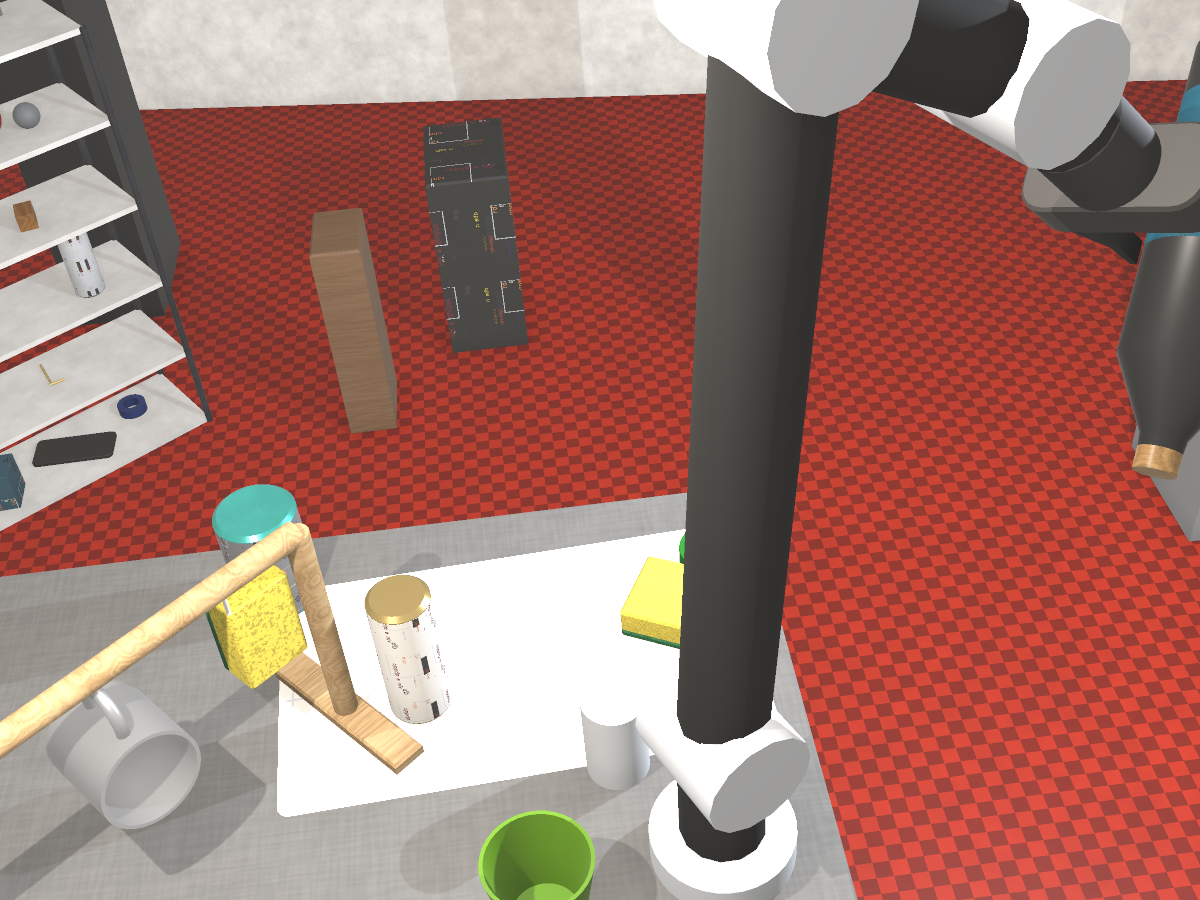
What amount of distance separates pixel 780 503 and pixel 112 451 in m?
2.150

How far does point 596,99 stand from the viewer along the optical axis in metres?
3.668

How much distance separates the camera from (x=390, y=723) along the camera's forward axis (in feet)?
3.859

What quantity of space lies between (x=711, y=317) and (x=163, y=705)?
71.3 centimetres

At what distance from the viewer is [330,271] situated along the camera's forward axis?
8.098ft

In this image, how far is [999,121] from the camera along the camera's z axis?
75.4cm

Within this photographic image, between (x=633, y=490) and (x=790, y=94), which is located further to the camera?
(x=633, y=490)

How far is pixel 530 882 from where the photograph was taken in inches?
41.72

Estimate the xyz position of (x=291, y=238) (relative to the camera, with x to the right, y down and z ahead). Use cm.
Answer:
(-71.3, -48.9, 325.8)

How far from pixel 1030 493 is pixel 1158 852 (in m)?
0.720

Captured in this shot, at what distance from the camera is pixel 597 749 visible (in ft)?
3.602

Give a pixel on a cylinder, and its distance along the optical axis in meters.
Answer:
(613,731), 1.076 meters

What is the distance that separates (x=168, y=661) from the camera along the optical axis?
1.260 metres

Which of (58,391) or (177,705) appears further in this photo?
(58,391)

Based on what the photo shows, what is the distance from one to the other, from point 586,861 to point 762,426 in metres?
0.406

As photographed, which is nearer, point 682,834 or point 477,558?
point 682,834

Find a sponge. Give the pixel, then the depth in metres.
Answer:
(258, 628), 1.067 metres

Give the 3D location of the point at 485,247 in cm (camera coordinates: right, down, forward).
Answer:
(-22.2, -39.2, 272.8)

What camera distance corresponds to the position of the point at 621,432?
2669 mm
